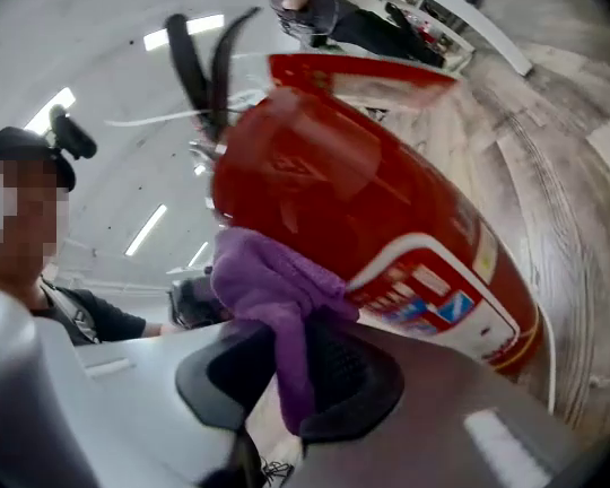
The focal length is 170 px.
Work out how far the spot at (139,211) is from the camera's viewpoint. (in m) Just the number.
2.78
Tell me how far into the scene the spot at (136,237) sits, measured from the camera. (in m) Just the number.
2.28
As seen in the photo, which lies farther from the camera: the spot at (147,209) or the spot at (200,226)?
spot at (200,226)
What's the difference between how far the spot at (197,225) is and how far the spot at (435,157) is from the camera, in m? Just the number.
4.75
Depth to the spot at (444,150), please. (in m) Just the number.
0.54
How long would a straight line from the spot at (197,225) to the spot at (444,150) be, in m? Just the number.
6.52
need distance the spot at (435,157) to the spot at (147,209)
(in m) Just the number.
4.81
